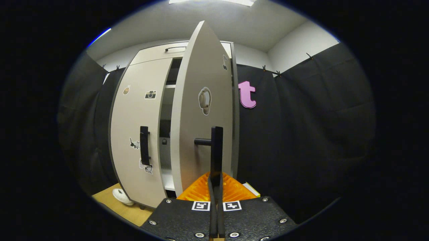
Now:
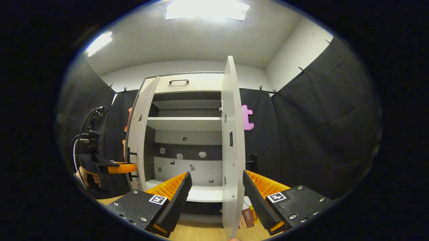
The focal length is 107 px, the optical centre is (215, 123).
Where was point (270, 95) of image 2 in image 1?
[274, 75]
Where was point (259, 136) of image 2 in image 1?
[261, 115]
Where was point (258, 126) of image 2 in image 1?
[260, 105]
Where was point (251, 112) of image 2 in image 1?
[253, 89]
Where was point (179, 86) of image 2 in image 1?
[176, 52]
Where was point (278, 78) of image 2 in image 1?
[283, 61]
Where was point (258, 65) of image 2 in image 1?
[261, 47]
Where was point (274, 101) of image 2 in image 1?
[278, 82]
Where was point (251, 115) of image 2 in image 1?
[253, 93]
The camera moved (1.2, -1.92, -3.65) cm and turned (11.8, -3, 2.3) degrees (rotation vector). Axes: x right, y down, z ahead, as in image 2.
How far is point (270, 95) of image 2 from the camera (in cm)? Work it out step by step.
In image 1: (274, 75)
Lens distortion: too large to triangulate
Depth ≈ 49.6 cm
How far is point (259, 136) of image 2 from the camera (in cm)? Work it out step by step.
In image 1: (261, 115)
Lens distortion: small
Corrected for the turn = (261, 115) rotated by (-11.8, 3, -2.3) degrees = (268, 135)
Shift in x = 268 - 259 = 9 px, too small to triangulate
Depth ≈ 38.6 cm
